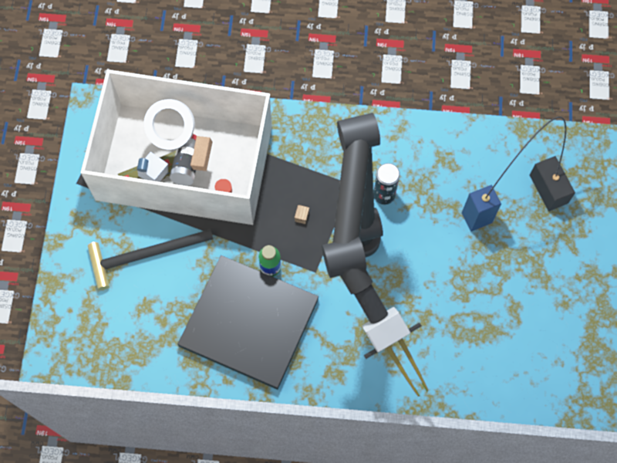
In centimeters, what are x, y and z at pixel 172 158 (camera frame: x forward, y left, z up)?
(244.9, 32.1, 17.2)

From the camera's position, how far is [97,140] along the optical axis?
93.70 inches

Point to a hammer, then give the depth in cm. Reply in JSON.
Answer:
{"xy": [139, 255], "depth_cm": 239.7}

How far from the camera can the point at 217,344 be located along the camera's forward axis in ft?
7.627

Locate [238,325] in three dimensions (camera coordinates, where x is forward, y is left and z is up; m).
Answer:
(2.340, 0.157, -0.211)

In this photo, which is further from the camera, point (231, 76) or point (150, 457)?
point (231, 76)

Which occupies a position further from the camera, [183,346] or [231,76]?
[231,76]

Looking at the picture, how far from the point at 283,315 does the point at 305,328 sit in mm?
58

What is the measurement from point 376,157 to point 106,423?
91.3 centimetres

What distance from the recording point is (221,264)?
93.99 inches

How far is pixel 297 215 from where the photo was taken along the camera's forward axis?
2.428 meters

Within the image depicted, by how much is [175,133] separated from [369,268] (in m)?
0.576

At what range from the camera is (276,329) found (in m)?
2.337

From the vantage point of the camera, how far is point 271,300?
2359 millimetres

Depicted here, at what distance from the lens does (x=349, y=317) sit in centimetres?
237.4

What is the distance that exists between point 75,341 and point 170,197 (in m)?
0.392

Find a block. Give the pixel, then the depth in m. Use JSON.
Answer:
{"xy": [154, 169], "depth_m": 2.388}

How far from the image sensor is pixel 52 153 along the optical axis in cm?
318.7
